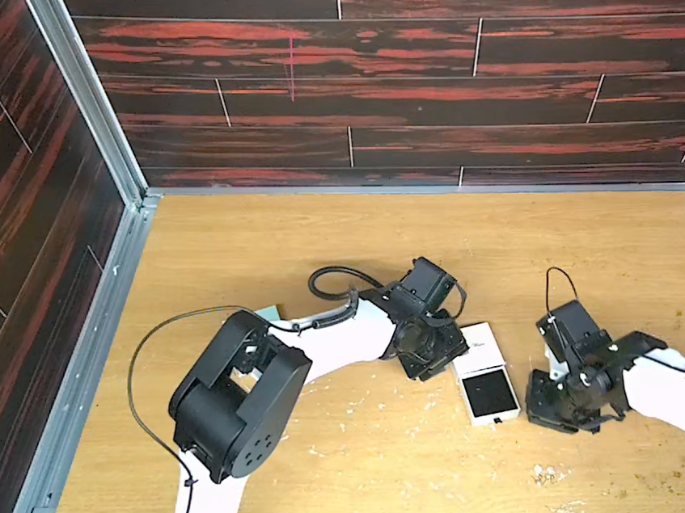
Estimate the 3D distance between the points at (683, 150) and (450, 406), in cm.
70.9
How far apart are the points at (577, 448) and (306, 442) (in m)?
0.409
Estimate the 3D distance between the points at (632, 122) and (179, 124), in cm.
85.5
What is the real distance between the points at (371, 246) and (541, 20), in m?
0.496
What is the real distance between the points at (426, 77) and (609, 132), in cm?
38.1
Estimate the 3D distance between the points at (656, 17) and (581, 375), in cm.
62.2
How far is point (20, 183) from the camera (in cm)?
88.3
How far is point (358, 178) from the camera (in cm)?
124.5
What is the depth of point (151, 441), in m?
0.536
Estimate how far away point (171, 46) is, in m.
0.991
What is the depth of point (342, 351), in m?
0.628
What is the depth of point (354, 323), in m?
0.650
